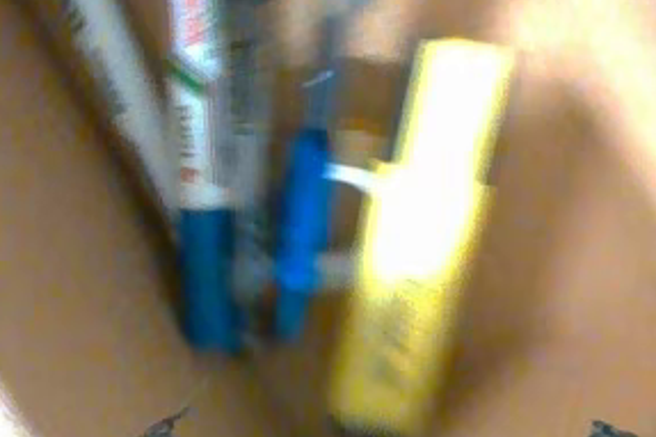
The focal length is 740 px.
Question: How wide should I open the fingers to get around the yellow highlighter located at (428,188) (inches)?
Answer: 1.2 in

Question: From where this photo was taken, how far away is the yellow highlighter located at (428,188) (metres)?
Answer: 0.200 m

